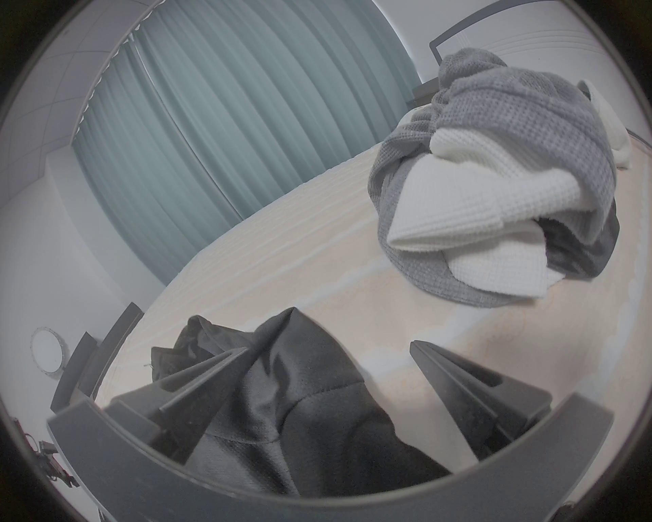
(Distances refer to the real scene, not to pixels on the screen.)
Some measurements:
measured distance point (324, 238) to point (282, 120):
1.217 m
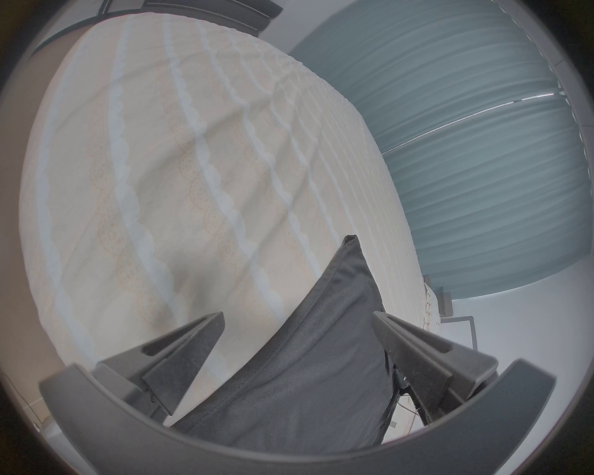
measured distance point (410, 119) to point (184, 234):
1.686 m
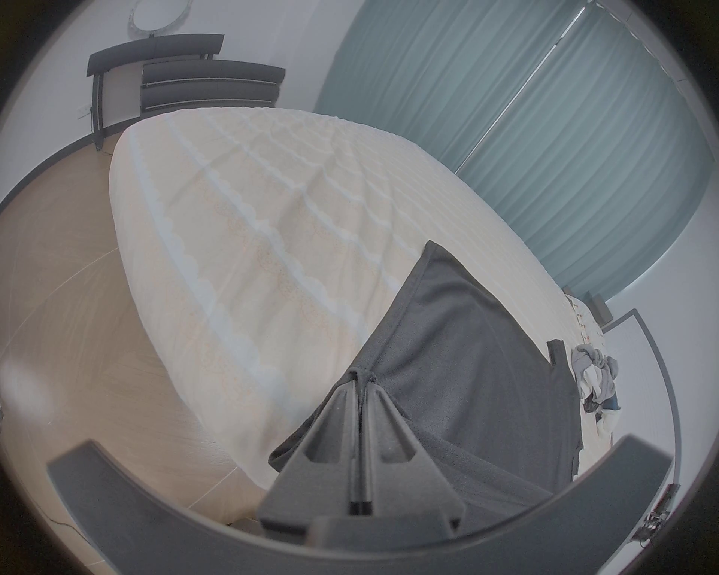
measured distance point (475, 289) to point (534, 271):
0.756 m
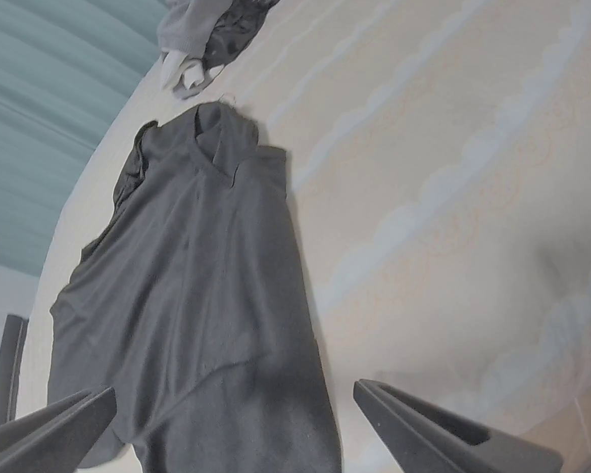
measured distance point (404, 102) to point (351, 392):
0.159 m
